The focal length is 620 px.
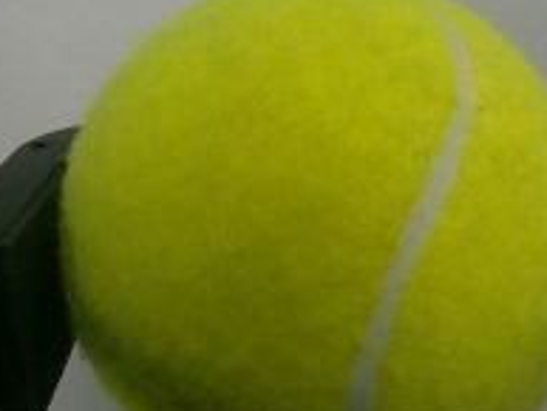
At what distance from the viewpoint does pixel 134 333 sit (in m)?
0.067

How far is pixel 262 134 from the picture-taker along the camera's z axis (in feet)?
0.200

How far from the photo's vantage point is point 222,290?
0.062 meters

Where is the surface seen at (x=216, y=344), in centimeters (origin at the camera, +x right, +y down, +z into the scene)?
(-0.6, 1.4, 6.3)

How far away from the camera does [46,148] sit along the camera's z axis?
94 millimetres

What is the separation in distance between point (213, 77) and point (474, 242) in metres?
0.031

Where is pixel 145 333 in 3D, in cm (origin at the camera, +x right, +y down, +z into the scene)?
(-1.4, 1.4, 6.6)

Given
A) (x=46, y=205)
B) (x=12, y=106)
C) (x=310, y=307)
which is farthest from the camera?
(x=12, y=106)

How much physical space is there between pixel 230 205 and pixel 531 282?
0.106ft

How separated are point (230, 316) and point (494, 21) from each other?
11.0cm

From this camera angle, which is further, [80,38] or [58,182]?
[80,38]

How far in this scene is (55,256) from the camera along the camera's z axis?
0.273 feet

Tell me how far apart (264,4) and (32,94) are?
9.2cm

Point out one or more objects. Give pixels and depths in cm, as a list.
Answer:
- ball (330, 233): 6.0 cm

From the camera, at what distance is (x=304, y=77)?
2.46 inches

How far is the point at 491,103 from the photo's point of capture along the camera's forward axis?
6.5cm

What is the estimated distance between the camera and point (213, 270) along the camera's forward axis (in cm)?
6.2
